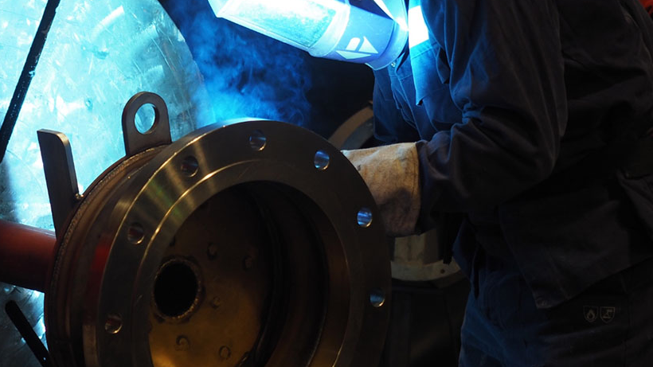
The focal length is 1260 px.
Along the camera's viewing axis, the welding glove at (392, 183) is 162.1 cm out.
